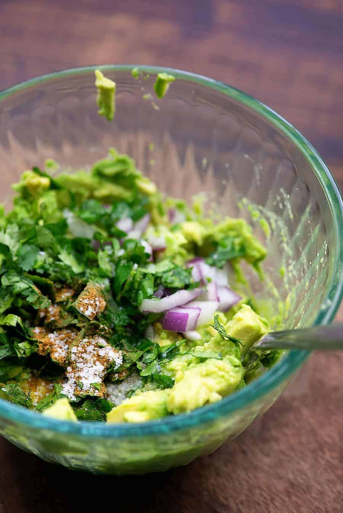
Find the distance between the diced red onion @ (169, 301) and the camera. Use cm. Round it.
Roughly 35 centimetres

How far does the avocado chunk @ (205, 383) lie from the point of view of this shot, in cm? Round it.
Roughly 30 centimetres

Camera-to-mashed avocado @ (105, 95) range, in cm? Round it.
Roughly 38 centimetres

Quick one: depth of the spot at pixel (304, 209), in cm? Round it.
Roughly 35 centimetres

